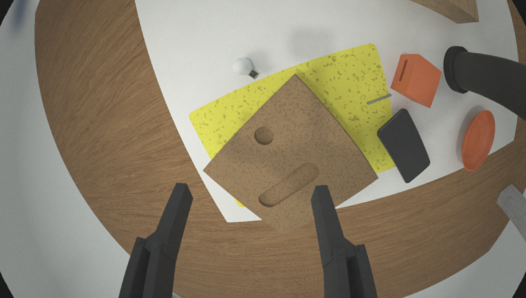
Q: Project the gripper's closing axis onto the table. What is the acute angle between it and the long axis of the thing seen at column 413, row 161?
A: 42°.
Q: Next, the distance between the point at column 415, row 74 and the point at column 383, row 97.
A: 7.0 cm.
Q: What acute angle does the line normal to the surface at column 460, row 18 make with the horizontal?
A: 0°.
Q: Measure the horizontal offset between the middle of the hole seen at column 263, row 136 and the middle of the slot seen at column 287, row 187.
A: 8.1 cm.
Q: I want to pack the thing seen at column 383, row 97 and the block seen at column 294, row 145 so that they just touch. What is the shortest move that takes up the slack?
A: 5.5 cm.
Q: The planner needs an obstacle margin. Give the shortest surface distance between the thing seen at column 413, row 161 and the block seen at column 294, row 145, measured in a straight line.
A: 3.9 cm.
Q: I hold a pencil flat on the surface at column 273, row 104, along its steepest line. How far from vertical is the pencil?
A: 90°.
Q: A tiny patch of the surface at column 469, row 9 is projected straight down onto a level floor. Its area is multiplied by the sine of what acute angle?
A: 90°.
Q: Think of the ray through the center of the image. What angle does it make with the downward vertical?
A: 27°.
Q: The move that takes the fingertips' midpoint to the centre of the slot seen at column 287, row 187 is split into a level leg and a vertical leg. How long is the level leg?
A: 6.9 cm.
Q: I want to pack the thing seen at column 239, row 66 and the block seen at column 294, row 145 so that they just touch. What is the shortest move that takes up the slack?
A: 3.6 cm.
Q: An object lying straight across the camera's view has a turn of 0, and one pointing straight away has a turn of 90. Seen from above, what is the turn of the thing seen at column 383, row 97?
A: 26°.
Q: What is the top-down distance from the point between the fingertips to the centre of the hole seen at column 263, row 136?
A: 1.2 cm.
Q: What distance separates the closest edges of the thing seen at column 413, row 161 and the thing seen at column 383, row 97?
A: 3.0 cm.
